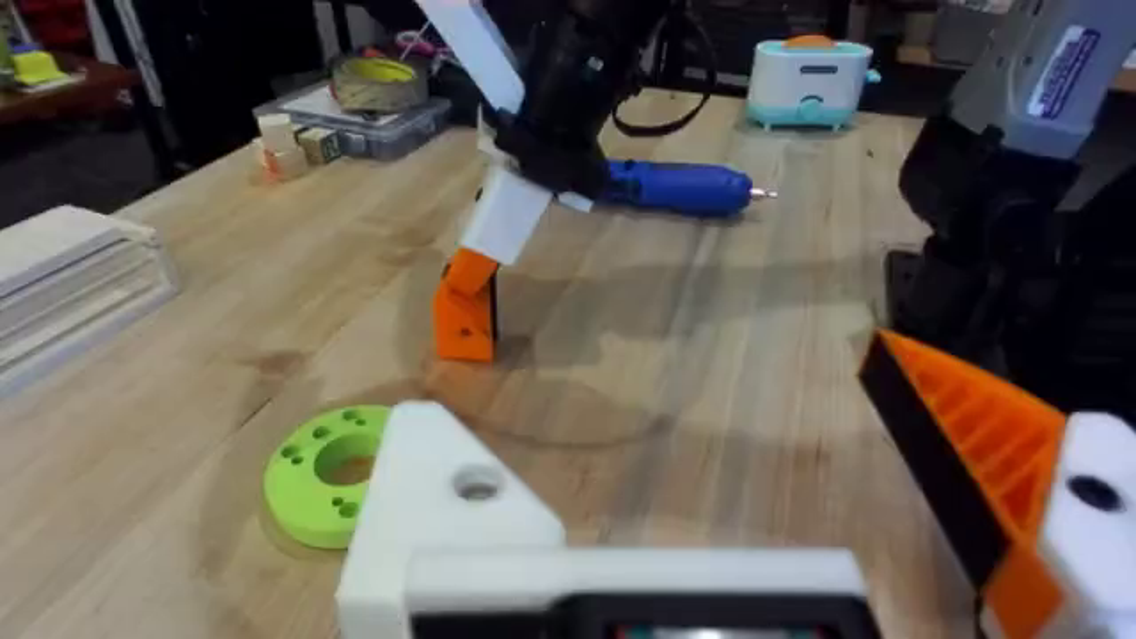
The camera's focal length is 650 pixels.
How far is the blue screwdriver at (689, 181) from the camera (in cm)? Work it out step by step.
Actual size ≈ 4.7 cm
Edge pixels: (688, 215), (691, 163)
Apparent size = √((691 − 688)² + (215 − 163)²) = 52 px
Depth = focal length × actual size / apparent size = 650 × 4.7 / 52 = 58.8 cm
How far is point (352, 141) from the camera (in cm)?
71.3
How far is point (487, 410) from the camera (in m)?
0.408
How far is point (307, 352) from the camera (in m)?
0.454
